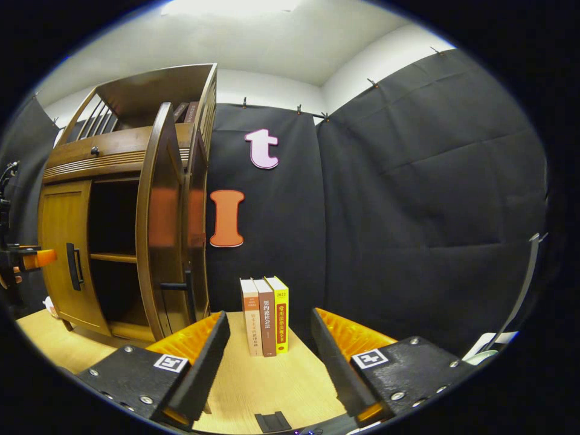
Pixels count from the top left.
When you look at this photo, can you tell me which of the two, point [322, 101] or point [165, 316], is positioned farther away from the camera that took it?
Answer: point [322, 101]
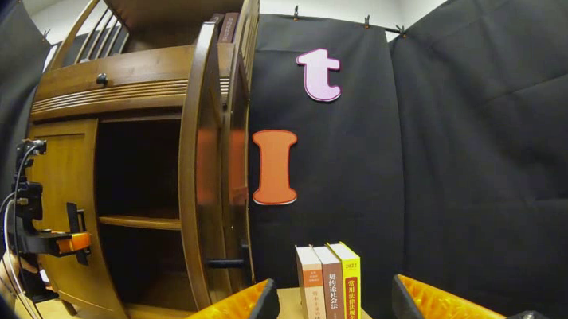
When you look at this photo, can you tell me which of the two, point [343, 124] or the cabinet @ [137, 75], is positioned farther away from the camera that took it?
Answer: point [343, 124]
